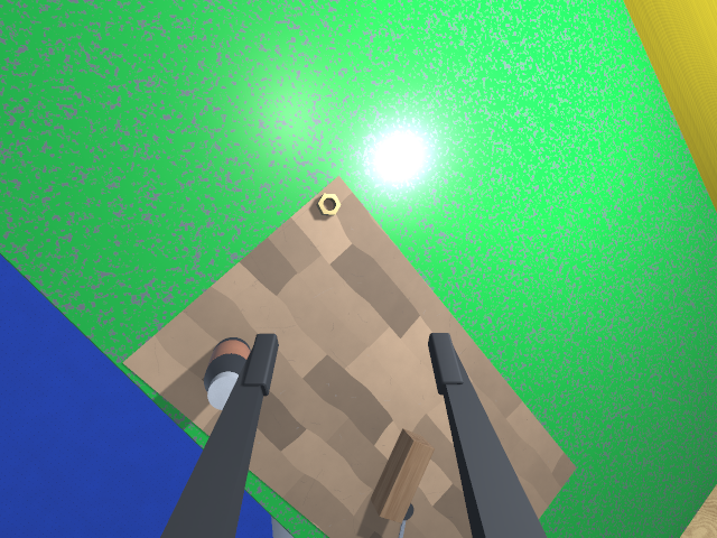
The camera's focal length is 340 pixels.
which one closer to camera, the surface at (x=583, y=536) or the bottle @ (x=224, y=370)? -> The bottle @ (x=224, y=370).
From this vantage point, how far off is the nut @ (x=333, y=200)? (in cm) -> Around 43.9 cm.
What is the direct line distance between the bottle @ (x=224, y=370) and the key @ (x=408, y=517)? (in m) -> Around 0.374 m.
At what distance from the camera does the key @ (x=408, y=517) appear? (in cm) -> Around 49.8 cm.
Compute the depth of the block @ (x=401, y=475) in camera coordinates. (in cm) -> Around 45.5 cm.
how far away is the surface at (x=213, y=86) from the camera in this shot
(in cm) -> Around 40.2 cm.
